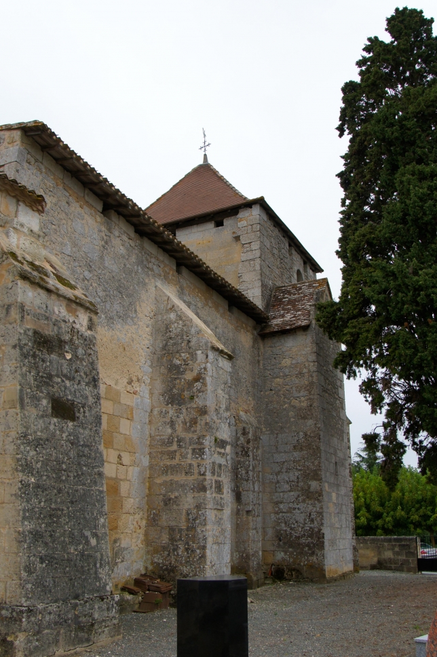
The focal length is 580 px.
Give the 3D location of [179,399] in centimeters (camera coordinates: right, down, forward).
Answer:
(-58, 107, 877)

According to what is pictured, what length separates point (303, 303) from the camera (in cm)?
1405

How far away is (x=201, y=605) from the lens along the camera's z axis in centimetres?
394

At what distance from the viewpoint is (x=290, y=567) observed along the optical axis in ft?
39.1

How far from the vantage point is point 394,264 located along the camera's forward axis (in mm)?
10504

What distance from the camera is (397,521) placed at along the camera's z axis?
23646 mm

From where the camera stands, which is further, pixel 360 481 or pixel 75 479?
pixel 360 481

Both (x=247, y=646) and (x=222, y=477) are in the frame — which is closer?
(x=247, y=646)

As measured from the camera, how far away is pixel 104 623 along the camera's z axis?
5330 millimetres

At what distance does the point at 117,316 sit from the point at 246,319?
516 cm

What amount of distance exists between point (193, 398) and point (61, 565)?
12.7 feet

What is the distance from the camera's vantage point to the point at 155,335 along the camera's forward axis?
30.3 ft

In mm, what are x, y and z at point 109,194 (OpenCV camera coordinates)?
(-1523, -1880, 8195)

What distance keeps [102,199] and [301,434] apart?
6879 mm

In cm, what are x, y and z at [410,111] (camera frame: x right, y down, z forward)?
(384, -435, 1165)

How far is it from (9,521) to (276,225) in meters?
12.3

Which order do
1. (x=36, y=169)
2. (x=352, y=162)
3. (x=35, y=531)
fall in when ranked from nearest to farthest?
(x=35, y=531) → (x=36, y=169) → (x=352, y=162)

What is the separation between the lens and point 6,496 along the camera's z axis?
485 cm

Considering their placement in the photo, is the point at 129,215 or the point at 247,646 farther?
the point at 129,215

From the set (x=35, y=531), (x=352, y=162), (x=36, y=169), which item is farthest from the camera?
(x=352, y=162)

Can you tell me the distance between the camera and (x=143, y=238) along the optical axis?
942cm

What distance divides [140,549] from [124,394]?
2.18 metres

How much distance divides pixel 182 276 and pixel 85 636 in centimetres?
660
